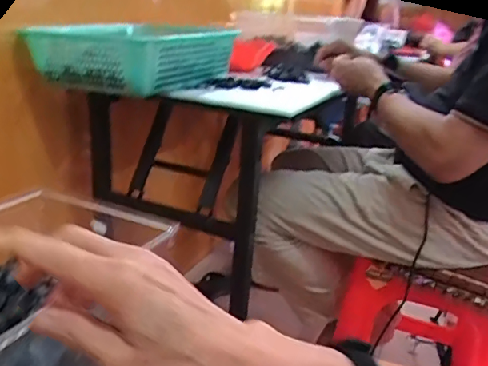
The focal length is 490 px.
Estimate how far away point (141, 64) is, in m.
0.927
